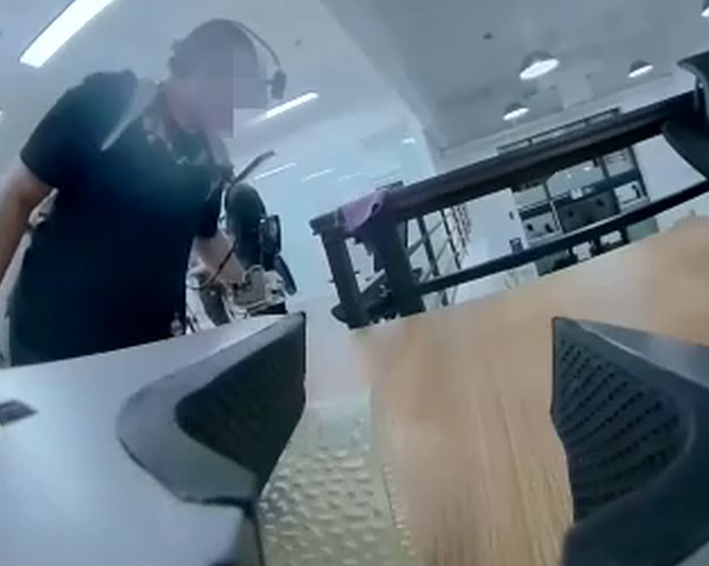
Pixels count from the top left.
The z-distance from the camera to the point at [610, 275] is 48 cm.
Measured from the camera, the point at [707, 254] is 34 cm away.
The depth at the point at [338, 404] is 47 cm.
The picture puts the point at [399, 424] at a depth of 37 cm.
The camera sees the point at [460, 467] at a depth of 27 cm.
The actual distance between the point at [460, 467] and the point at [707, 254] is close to 45 cm.
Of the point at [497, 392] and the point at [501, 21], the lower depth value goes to the point at [497, 392].
